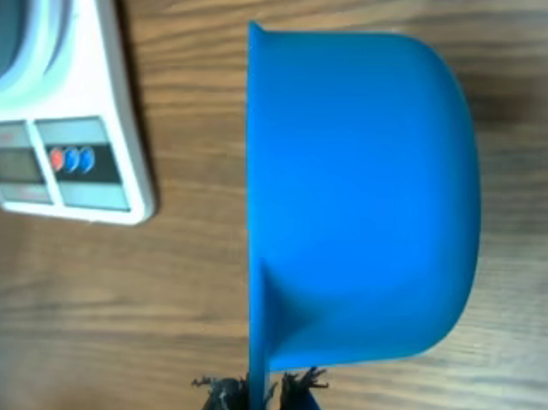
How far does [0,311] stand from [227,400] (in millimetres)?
452

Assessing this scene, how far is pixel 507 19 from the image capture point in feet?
0.601

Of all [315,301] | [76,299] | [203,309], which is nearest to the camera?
[315,301]

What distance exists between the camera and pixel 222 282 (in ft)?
0.981

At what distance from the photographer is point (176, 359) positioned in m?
0.342

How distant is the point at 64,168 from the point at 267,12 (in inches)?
6.29

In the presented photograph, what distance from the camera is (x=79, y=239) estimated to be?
36.7cm

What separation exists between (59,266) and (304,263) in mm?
344

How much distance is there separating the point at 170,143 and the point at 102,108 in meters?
0.038

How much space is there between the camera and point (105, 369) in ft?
1.299

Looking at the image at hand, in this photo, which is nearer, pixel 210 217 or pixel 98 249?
pixel 210 217

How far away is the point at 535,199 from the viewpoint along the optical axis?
0.194 metres

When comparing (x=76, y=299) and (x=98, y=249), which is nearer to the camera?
(x=98, y=249)

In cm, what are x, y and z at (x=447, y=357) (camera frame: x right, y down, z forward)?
(7.2, 6.4, 23.1)

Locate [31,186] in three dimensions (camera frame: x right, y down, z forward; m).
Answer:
(-0.154, -0.012, 0.354)

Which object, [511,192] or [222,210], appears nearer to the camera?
[511,192]

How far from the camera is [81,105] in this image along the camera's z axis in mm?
292

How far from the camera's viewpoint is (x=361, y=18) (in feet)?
0.699

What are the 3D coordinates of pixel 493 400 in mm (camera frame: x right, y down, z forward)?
(89, 79, 224)

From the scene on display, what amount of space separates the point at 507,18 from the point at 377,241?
0.130 meters

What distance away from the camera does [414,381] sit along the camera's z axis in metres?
0.244

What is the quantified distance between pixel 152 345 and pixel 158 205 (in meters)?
0.099

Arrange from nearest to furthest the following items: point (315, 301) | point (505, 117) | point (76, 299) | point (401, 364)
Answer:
point (315, 301), point (505, 117), point (401, 364), point (76, 299)
